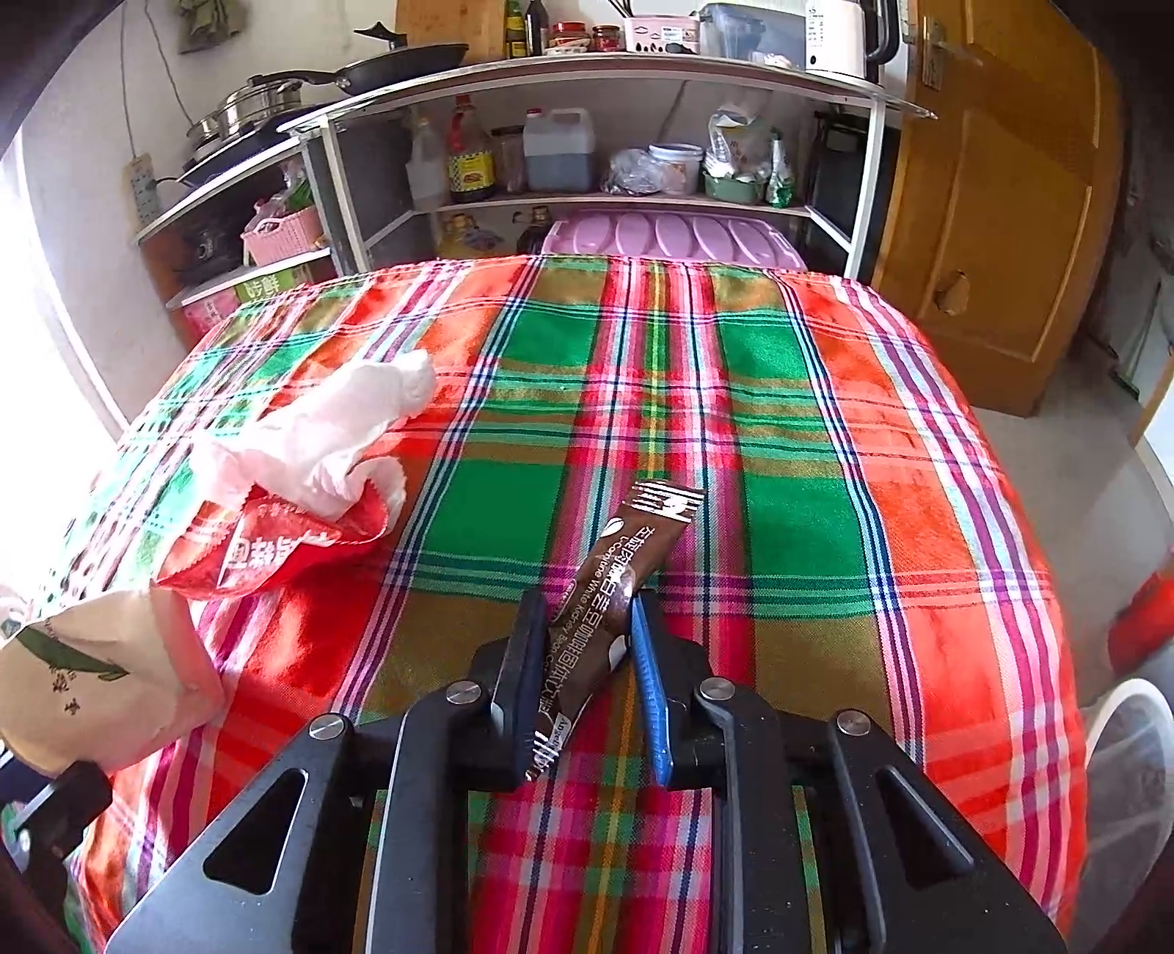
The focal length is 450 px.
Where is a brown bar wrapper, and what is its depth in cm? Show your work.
Position in the image: (588, 627)
Edge pixels: (558, 607), (626, 641)
Apparent size = √((626 − 558)² + (641 − 607)²) = 76 px
Actual size ≈ 2.1 cm
Distance from the camera = focal length × actual size ÷ apparent size = 450 × 2.1 ÷ 76 = 12.4 cm
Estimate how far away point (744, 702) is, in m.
0.074
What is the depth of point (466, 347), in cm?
21.3
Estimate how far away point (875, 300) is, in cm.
24.6
